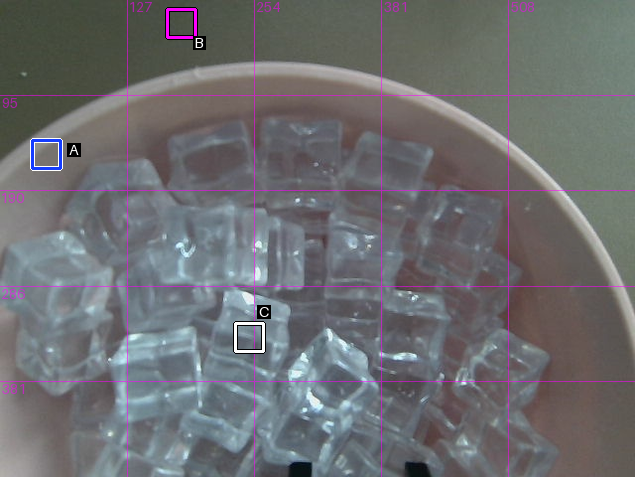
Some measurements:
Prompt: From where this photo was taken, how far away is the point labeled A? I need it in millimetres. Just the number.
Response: 108

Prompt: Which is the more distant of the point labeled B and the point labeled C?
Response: point labeled B

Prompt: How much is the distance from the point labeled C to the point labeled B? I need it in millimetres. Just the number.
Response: 145

